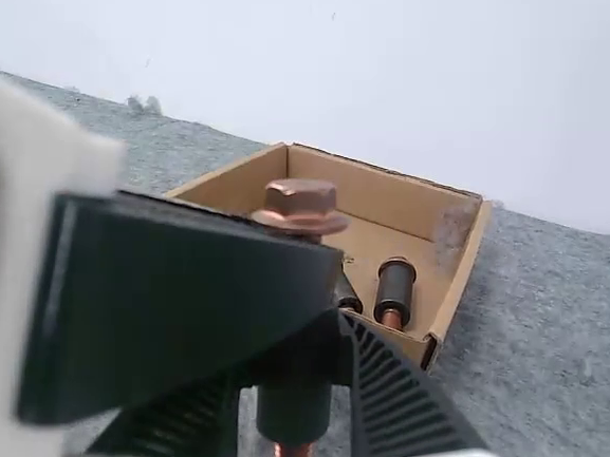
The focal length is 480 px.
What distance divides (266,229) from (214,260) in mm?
26

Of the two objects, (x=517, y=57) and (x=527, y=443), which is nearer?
(x=527, y=443)

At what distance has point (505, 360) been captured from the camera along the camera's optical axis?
0.225 m

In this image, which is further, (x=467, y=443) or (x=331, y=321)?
(x=331, y=321)

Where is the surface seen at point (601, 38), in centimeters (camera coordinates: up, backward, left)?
(13.6, -32.9, -21.1)

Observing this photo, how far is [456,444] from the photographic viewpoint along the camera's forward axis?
72 mm

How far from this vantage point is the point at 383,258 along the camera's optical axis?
0.946 feet

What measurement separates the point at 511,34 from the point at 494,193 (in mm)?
128

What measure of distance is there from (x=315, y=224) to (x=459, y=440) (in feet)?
0.140

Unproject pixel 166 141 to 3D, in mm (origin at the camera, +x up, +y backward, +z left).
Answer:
(78, -434, 124)

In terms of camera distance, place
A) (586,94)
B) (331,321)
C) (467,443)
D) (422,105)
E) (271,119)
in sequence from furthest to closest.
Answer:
(271,119), (422,105), (586,94), (331,321), (467,443)

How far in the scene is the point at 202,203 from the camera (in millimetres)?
267

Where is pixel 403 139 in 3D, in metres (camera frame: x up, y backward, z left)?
(0.078, -0.414, -0.086)

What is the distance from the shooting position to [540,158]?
377 mm

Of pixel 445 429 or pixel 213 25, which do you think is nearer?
pixel 445 429

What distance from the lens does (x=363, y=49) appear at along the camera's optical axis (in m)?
0.397

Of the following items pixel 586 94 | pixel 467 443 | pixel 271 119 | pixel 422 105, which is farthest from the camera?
pixel 271 119

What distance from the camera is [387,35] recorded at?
0.385 metres

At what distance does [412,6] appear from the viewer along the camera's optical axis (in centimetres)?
36.9

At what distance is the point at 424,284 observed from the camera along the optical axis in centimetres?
26.9

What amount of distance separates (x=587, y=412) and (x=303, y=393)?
162mm

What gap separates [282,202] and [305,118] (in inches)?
14.52

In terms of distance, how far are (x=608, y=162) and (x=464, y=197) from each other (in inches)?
6.17
